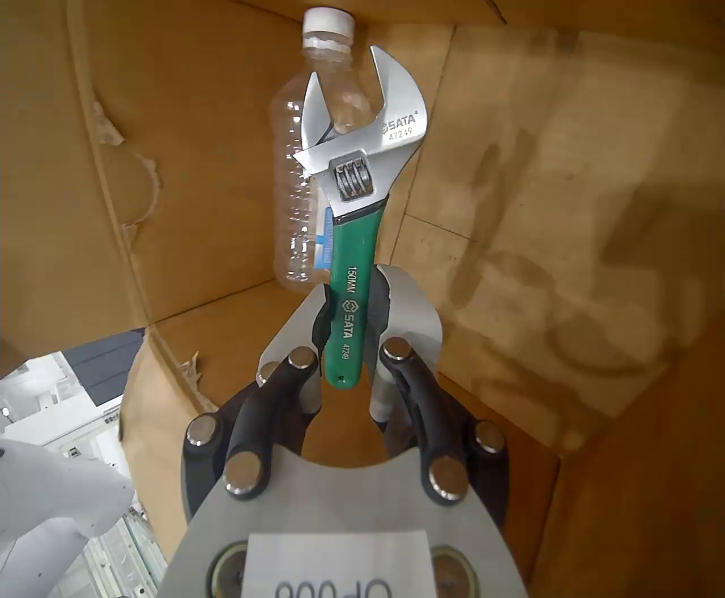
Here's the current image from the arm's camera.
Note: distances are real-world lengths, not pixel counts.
> distance pixel [64, 406] and pixel [129, 140]
approximately 7544 mm
> What depth would a depth sensor at the camera report for pixel [564, 124]?
approximately 126 mm
> Pixel [64, 406] closer than pixel [160, 297]? True or false?
false
> is pixel [129, 140] nearer to camera compared to pixel [200, 333]
True or false?
true
> Tell me if pixel [536, 405] is beyond 100 mm from the camera. True or false?
true
> Need depth of pixel [129, 166] from the camera.
approximately 166 mm
> What's the length of the vector from pixel [200, 333] to pixel [564, 124]?
approximately 276 mm
